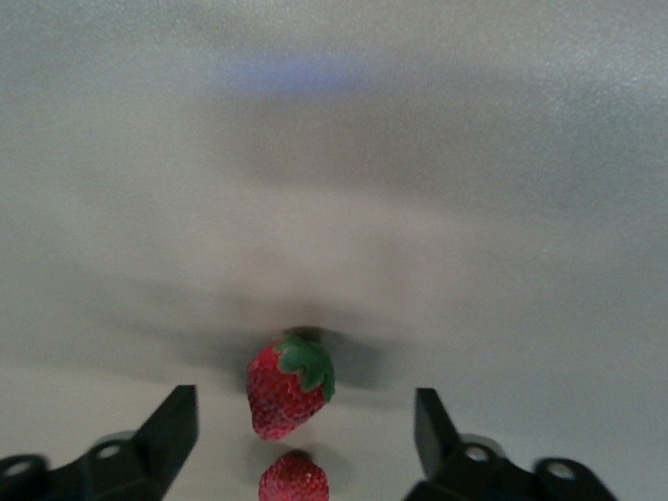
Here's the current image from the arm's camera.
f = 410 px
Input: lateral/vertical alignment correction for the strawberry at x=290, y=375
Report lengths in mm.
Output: 5 millimeters to the left, 20 millimeters up.
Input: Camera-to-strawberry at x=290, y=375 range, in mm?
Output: 139 millimeters.
